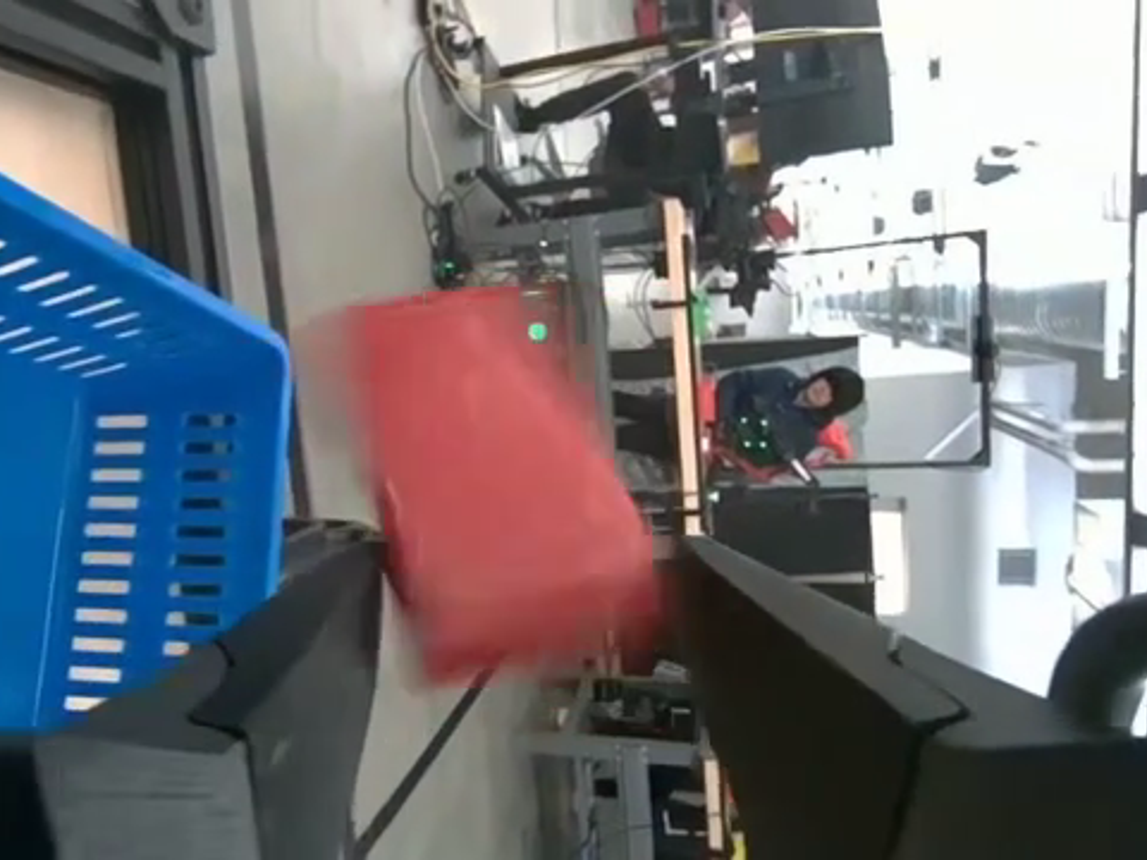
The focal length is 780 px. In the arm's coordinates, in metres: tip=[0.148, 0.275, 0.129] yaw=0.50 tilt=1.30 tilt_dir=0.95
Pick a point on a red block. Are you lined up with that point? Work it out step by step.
Red block: at (498, 488)
Going straight down, the gripper lands at: (538, 573)
Error right in the image ≈ -0.002 m
Error up in the image ≈ 0.013 m
Image right, in the arm's axes = (cos(yaw), sin(yaw)) = (cos(0.50), sin(0.50)) = (0.878, 0.479)
Image up, in the arm's axes = (-sin(yaw), cos(yaw)) = (-0.479, 0.878)
Move = error right · image right + error up · image up = -0.002 · (0.878, 0.479) + 0.013 · (-0.479, 0.878) = (-0.008, 0.010) m
Goal = tip + move = (0.148, 0.275) + (-0.008, 0.010) = (0.140, 0.285) m
Distance to move = √((-0.008)² + 0.010²) = 0.013 m
Lined up (within 0.02 m)? 0.013 < 0.02, so yes
